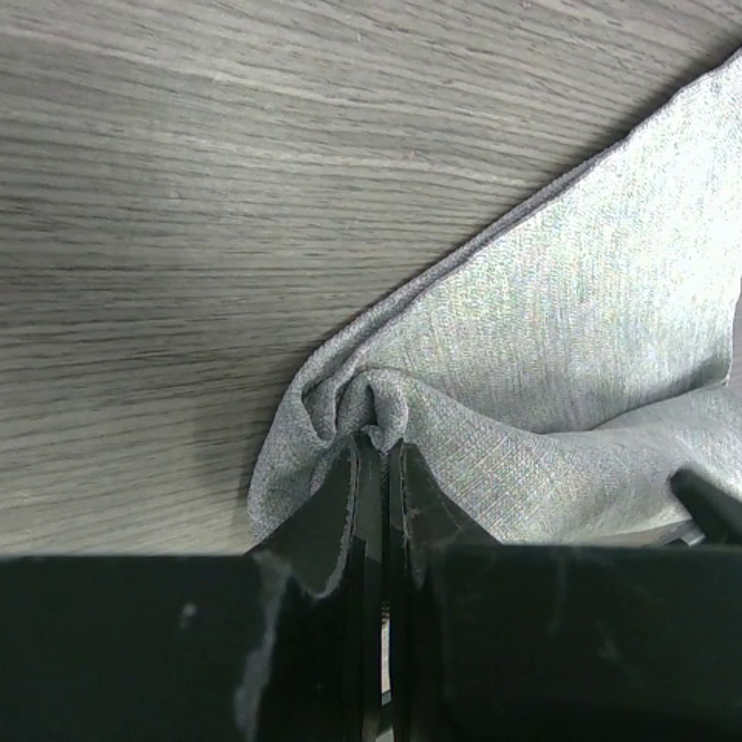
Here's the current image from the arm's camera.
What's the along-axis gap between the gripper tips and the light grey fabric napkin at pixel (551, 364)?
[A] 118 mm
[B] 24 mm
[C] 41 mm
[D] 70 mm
[C]

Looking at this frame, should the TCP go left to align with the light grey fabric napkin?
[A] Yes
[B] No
[B]

